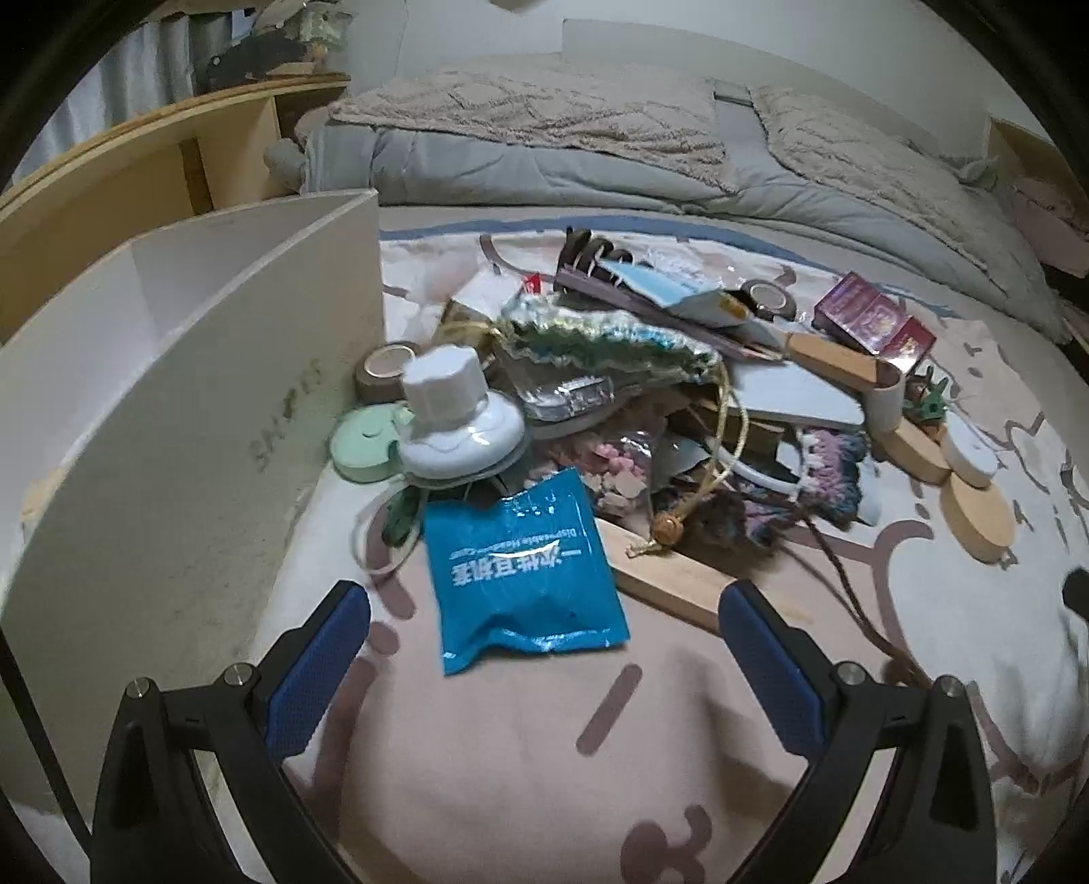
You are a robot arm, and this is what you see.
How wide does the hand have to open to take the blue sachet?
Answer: 6.2cm.
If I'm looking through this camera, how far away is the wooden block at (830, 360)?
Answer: 17.8cm.
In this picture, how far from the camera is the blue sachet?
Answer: 13.5cm.
